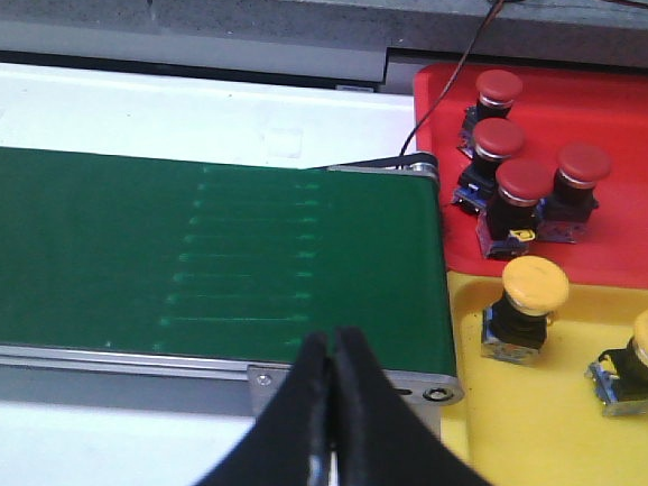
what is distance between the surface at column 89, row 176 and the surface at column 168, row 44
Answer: around 23 cm
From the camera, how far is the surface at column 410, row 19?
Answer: around 49 cm
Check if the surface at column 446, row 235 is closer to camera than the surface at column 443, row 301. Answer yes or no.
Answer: no
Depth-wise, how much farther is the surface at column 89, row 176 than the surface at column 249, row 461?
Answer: around 30 cm
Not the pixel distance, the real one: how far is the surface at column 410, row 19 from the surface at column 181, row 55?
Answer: around 23 cm
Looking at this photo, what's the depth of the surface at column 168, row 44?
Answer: around 54 cm
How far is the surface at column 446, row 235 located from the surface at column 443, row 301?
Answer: around 13 cm
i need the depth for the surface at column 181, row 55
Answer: around 55 cm
